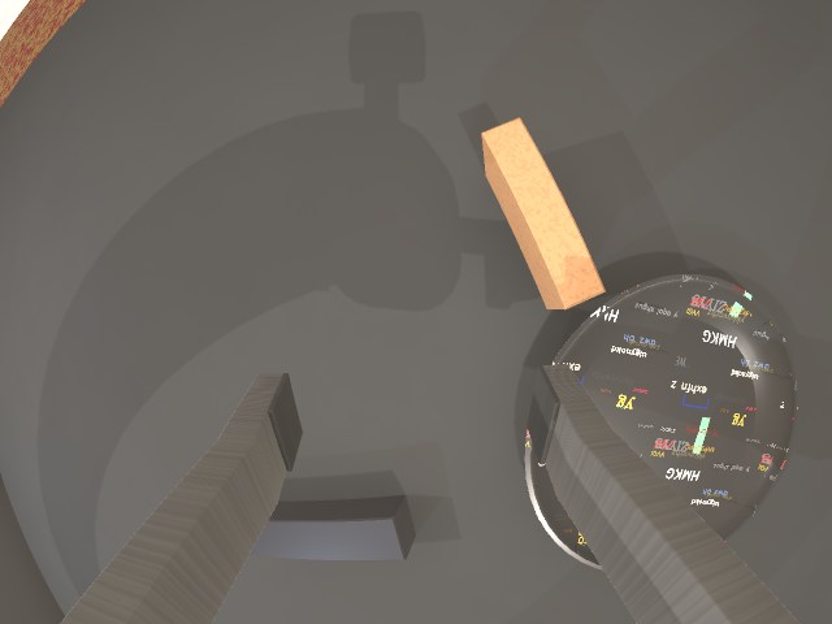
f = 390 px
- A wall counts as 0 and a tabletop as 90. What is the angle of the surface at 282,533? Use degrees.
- 90 degrees
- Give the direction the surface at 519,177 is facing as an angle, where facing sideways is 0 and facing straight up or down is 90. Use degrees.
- 90 degrees
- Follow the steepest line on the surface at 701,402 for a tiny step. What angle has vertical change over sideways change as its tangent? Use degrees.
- 0 degrees
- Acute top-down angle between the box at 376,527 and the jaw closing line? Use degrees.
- 11 degrees
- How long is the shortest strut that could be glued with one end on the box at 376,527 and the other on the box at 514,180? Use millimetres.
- 111 millimetres
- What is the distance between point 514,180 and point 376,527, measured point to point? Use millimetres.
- 153 millimetres
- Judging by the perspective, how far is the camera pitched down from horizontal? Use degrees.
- 79 degrees
